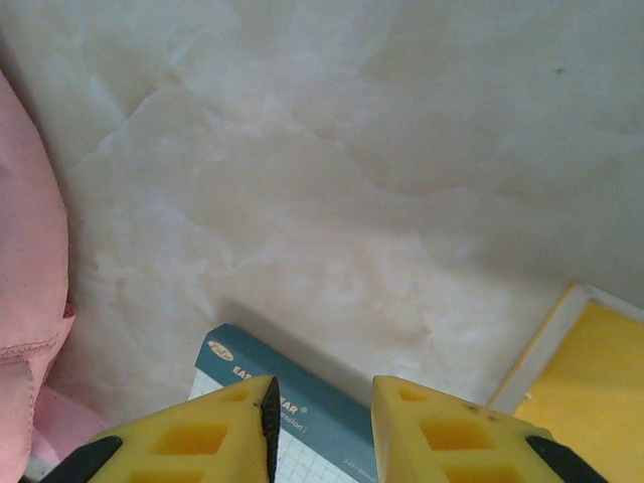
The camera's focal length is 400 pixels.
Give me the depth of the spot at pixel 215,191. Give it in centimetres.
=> 15 cm
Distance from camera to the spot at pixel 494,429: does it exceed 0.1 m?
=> No
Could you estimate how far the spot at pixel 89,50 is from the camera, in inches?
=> 6 in
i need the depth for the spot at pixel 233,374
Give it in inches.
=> 6 in
